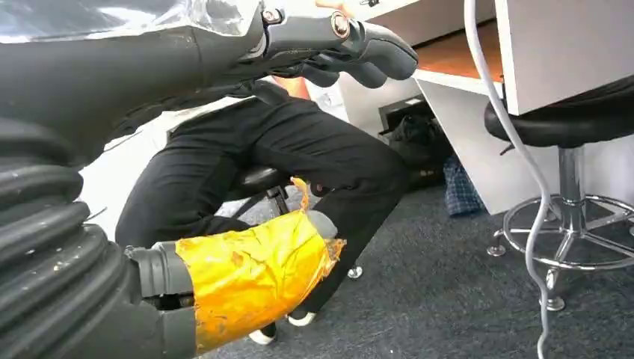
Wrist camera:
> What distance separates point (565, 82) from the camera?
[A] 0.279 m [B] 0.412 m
[A]
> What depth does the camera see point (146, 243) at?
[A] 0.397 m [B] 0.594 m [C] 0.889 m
[B]
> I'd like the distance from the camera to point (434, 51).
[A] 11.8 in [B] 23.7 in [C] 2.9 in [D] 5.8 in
[B]
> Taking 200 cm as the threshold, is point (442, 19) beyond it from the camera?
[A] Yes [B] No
[B]
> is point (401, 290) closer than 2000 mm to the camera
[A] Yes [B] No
[A]
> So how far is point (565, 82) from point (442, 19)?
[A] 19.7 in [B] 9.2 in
[A]
